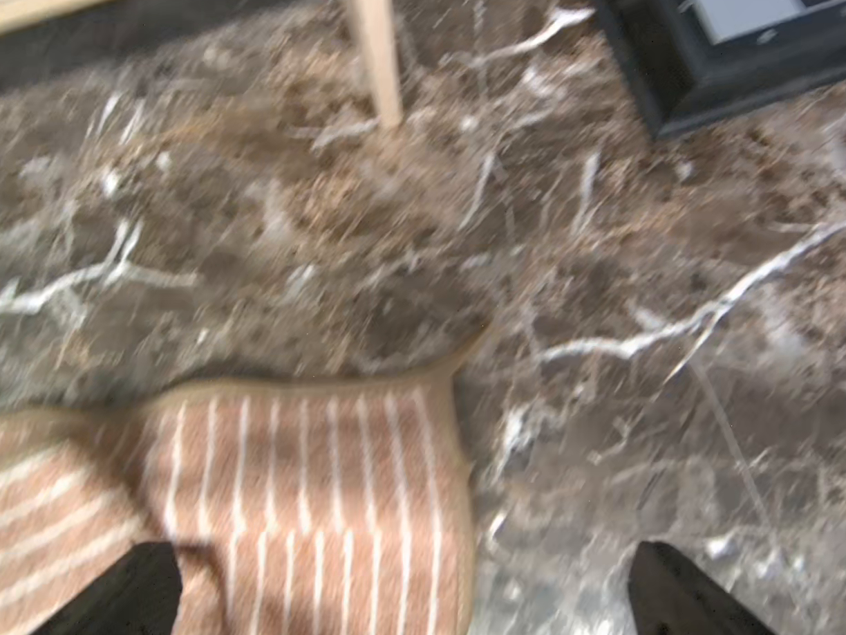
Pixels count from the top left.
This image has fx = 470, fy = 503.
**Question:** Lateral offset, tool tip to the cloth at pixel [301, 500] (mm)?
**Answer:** left 44 millimeters

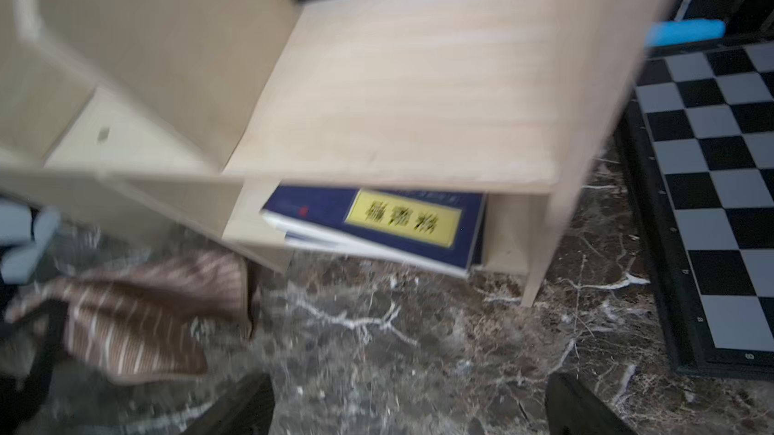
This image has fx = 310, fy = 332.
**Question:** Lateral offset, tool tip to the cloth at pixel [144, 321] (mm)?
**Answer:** left 255 millimeters

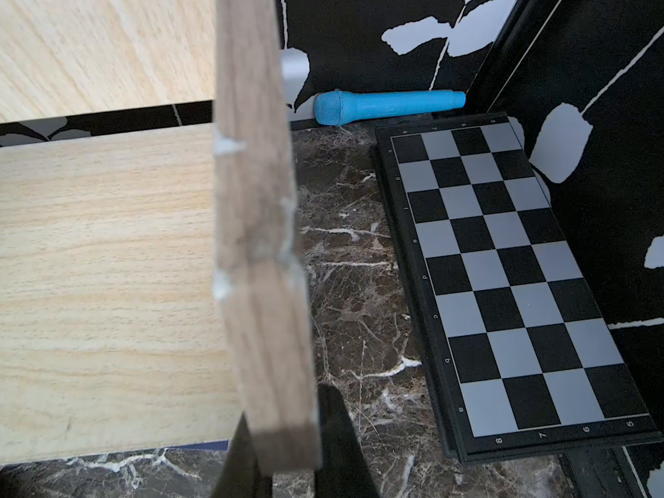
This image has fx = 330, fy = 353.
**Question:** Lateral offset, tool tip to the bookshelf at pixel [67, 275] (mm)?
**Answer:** left 110 millimeters

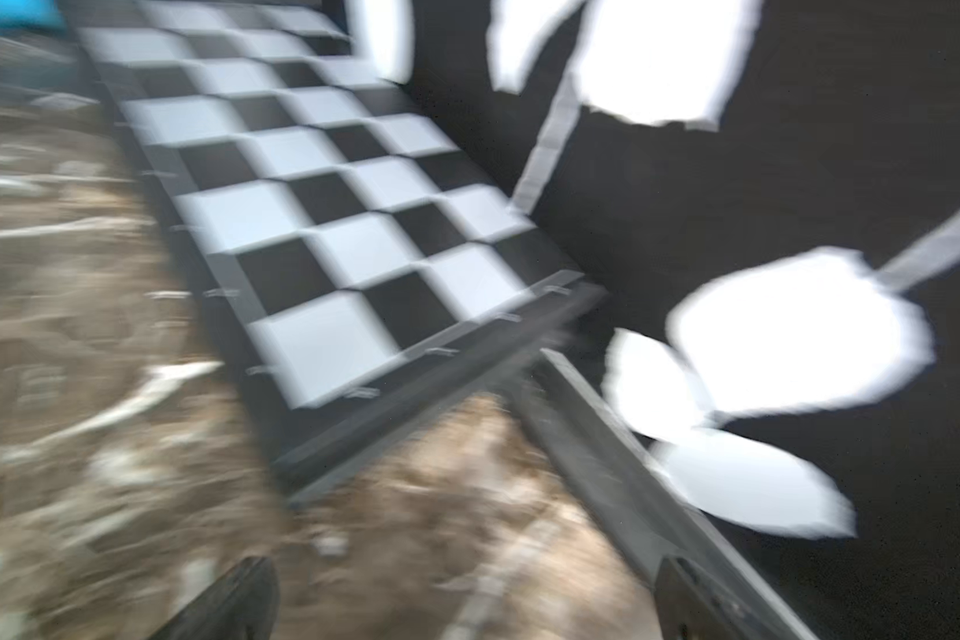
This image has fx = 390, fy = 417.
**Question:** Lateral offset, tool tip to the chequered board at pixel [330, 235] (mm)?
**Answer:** left 65 millimeters

